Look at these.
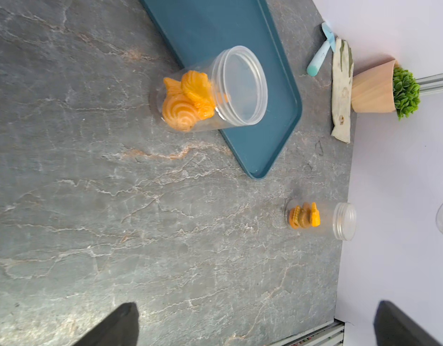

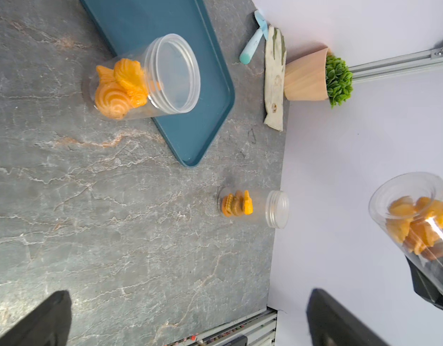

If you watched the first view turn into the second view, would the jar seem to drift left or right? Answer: Left.
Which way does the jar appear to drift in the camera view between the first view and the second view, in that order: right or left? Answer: Left.
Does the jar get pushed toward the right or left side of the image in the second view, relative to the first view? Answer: Left.
